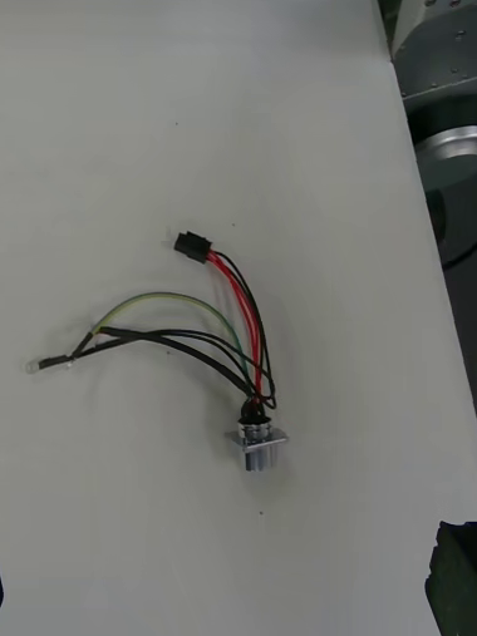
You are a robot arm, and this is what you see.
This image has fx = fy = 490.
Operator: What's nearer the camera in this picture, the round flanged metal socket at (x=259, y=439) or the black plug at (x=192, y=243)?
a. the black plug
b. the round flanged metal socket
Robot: b
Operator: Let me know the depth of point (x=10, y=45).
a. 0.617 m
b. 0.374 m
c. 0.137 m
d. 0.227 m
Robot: b
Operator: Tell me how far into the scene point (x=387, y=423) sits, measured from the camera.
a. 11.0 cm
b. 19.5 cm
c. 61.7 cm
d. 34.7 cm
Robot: d
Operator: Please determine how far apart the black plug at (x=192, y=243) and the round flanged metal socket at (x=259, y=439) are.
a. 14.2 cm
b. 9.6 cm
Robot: a
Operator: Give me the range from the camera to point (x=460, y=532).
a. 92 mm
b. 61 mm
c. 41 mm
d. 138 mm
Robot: a
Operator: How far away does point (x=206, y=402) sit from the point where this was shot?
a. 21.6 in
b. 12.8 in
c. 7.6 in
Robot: b
